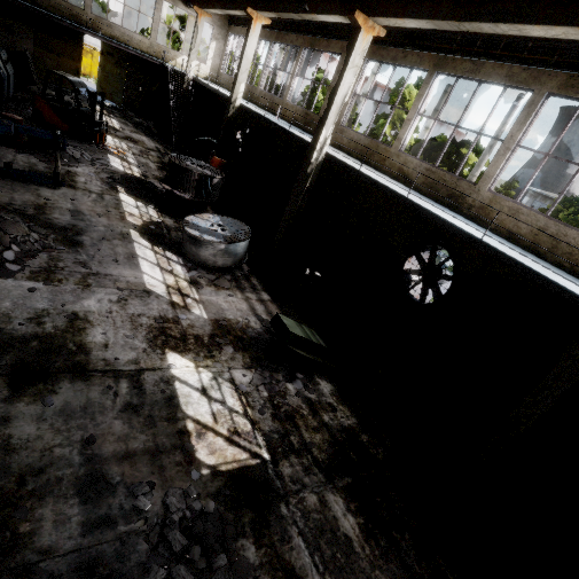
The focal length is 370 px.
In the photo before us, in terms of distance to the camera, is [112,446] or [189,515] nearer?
[189,515]

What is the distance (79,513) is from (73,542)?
34 cm

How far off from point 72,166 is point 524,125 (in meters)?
15.1

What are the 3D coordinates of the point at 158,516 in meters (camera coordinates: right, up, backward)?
(-1.69, -2.94, -4.57)

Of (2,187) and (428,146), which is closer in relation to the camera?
(2,187)

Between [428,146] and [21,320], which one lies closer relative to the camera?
[21,320]

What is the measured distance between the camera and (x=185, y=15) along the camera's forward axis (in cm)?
4813

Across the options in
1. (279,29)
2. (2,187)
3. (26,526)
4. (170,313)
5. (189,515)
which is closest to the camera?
(26,526)

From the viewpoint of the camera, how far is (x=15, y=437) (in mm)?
4831

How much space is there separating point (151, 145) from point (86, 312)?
1786cm

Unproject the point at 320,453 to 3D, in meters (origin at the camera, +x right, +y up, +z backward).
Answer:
(0.56, -2.98, -6.44)

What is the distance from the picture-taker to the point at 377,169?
1449 cm

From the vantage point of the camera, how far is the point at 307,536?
5025mm

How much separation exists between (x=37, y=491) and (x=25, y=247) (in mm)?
6039

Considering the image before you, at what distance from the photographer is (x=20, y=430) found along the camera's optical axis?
4933 mm

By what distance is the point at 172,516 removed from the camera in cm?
459

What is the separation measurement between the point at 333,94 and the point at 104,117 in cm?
1817

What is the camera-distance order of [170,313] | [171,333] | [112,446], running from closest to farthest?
[112,446], [171,333], [170,313]

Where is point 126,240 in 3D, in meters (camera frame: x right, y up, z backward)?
(-4.72, 1.39, -10.86)

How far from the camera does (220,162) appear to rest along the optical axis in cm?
1642

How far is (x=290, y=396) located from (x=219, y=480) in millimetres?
2538

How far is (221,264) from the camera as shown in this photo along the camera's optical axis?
11074 mm

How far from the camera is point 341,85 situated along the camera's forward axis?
39.2 feet
